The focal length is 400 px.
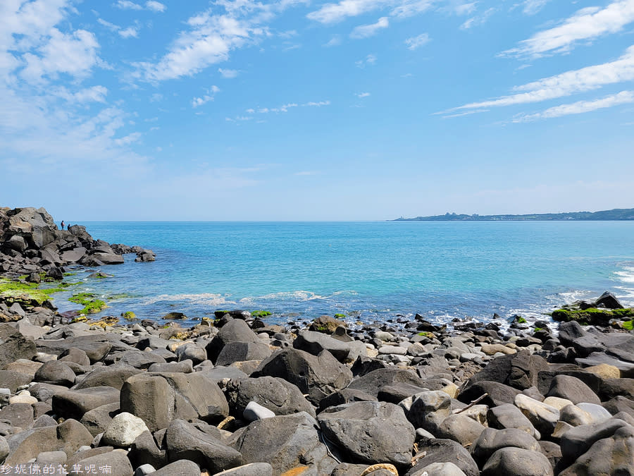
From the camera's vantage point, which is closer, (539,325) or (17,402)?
(17,402)

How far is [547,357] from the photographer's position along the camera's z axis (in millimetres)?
11523

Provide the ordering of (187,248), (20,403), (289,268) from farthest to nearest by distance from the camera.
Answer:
(187,248) → (289,268) → (20,403)

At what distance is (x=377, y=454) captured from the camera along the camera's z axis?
4.78 metres

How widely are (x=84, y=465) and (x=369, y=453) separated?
10.6ft

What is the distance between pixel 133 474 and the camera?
455cm

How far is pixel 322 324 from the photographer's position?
16.7 metres

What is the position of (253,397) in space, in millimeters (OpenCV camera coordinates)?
(-986, 2489, 6203)

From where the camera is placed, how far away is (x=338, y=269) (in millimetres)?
41625

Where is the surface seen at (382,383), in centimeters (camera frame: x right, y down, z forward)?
(119, 266, 727)

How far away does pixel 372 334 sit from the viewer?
17500 millimetres

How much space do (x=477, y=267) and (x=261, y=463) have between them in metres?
41.8

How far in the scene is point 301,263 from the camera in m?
47.1

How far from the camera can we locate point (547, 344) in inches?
556

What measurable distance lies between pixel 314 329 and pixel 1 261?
3470 centimetres

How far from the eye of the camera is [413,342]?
15867 mm

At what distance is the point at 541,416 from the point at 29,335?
14.7 meters

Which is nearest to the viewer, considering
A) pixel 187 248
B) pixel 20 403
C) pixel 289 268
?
pixel 20 403

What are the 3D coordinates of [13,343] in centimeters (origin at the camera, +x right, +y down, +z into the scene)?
(-697, 242, 910)

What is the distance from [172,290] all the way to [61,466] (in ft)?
83.0

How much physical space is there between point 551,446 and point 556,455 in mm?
153

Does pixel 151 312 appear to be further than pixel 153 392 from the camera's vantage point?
Yes

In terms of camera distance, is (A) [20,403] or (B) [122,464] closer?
(B) [122,464]
